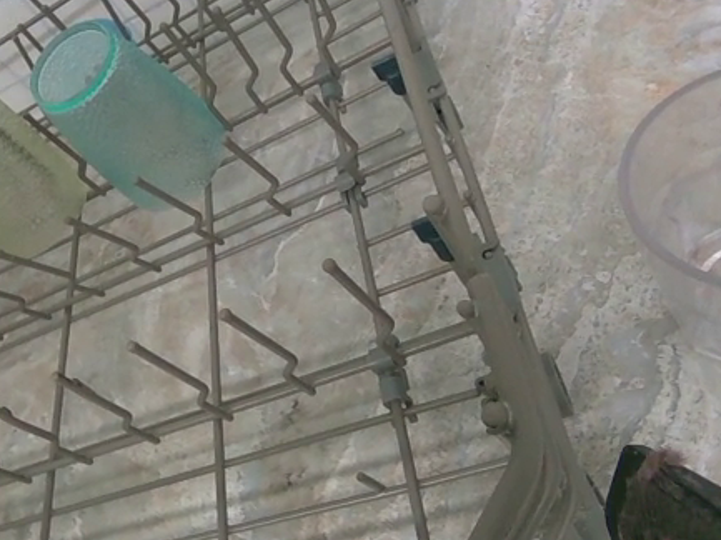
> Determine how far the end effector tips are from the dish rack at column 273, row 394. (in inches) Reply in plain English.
Straight-line range from the fingertips to the dish rack: 9.3 inches.
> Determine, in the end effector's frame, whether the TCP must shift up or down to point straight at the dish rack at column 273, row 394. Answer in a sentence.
In the gripper's frame, the vertical direction toward the dish rack at column 273, row 394 is down.
